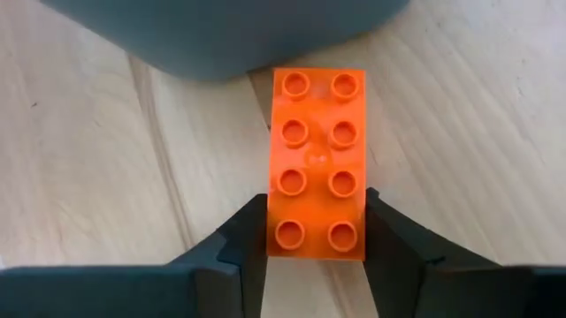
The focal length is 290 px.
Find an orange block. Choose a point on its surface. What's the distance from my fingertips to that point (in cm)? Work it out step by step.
Where the fingertips would meet: at (311, 211), depth ≈ 11.0 cm
Orange block: at (317, 159), depth ≈ 9.2 cm
Ahead = object depth - fingertip depth = 9.2 - 11.0 = -1.8 cm
Right of the fingertips ≈ 0.0 cm
Down from the fingertips ≈ -2.0 cm
Distance = √(ahead² + right² + down²) = √((-1.8)² + 0.0² + (-2.0)²) = 2.7 cm
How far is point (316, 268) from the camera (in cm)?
10.2
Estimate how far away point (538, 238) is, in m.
0.098
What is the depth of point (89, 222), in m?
0.109
